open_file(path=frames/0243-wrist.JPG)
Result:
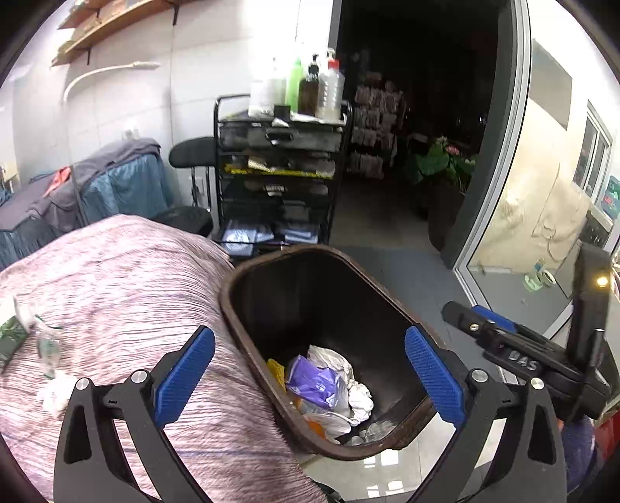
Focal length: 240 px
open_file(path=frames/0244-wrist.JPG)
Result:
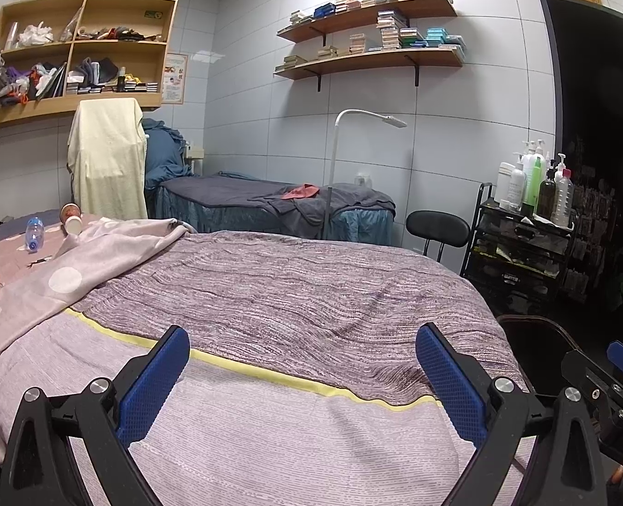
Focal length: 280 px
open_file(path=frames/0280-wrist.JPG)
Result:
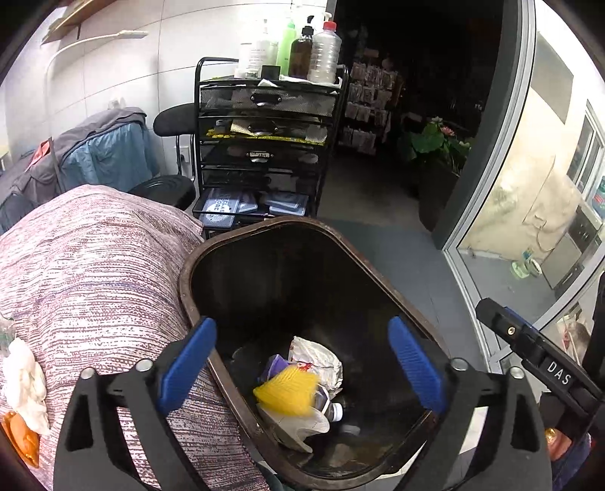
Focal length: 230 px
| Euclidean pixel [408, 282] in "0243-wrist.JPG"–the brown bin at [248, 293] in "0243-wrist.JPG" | 119.5 cm |
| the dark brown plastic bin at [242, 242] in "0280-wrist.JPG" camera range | 28.5 cm |
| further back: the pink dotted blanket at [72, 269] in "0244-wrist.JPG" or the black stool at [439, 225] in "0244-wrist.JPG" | the black stool |
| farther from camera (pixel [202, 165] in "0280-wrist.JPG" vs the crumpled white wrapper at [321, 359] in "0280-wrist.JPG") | pixel [202, 165] in "0280-wrist.JPG" |
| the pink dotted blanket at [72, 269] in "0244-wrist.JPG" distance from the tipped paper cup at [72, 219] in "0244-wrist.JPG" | 45.2 cm |
